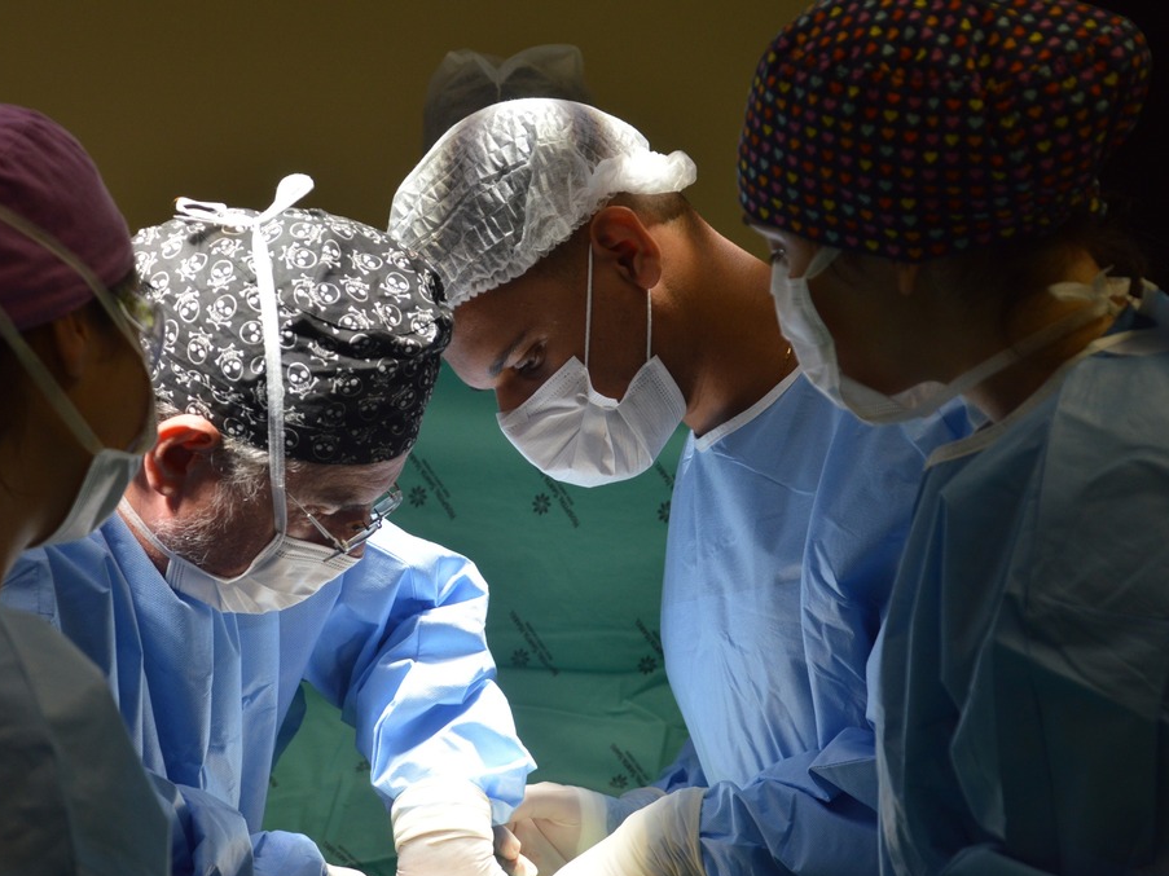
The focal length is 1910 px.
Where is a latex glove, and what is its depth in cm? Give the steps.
Location: (568, 822)
Edge pixels: (515, 836), (662, 789)
Size in the image = √((662 − 515)² + (836 − 789)²) = 154 px
True size ≈ 12.7 cm
Depth = focal length × true size ÷ size in the image = 1910 × 12.7 ÷ 154 = 157.5 cm
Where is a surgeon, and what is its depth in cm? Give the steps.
Location: (745, 487)
Edge pixels: (539, 100), (825, 874)
Size in the image = √((825 − 539)² + (874 − 100)²) = 825 px
True size ≈ 61.5 cm
Depth = focal length × true size ÷ size in the image = 1910 × 61.5 ÷ 825 = 142.4 cm
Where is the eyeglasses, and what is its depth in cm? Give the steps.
Location: (361, 529)
Edge pixels: (322, 535), (403, 498)
Size in the image = √((403 − 322)² + (535 − 498)²) = 89 px
True size ≈ 6.5 cm
Depth = focal length × true size ÷ size in the image = 1910 × 6.5 ÷ 89 = 139.5 cm
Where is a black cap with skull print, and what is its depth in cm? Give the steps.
Location: (322, 342)
Edge pixels: (139, 273), (436, 379)
Size in the image = √((436 − 139)² + (379 − 273)²) = 315 px
True size ≈ 21.5 cm
Depth = focal length × true size ÷ size in the image = 1910 × 21.5 ÷ 315 = 130.4 cm
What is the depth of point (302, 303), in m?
1.293
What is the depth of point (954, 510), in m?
1.088
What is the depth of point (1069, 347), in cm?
108.1
